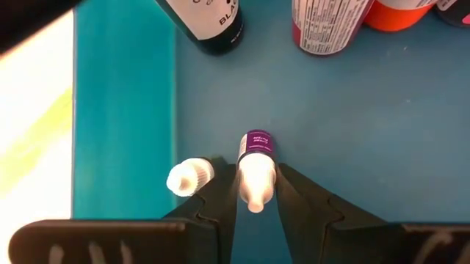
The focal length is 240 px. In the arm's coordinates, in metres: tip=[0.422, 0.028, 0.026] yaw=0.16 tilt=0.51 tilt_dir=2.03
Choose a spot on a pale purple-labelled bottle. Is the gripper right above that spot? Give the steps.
Pale purple-labelled bottle: pixel (255, 169)
Spot straight below the gripper: (258, 175)
Gap right in the image ≈ -0.001 m
Gap up in the image ≈ 0.003 m
Image right, in the arm's axes = (cos(yaw), sin(yaw)) = (cos(0.16), sin(0.16)) = (0.987, 0.159)
Image up, in the arm's axes = (-sin(yaw), cos(yaw)) = (-0.159, 0.987)
Move = gap right × image right + gap up × image up = -0.001 × (0.987, 0.159) + 0.003 × (-0.159, 0.987) = (-0.001, 0.003) m
New position = tip + move = (0.422, 0.028) + (-0.001, 0.003) = (0.421, 0.031) m
Length of the move = √((-0.001)² + 0.003²) = 0.003 m
Lined up (within 0.02 m)? 0.003 < 0.02, so yes
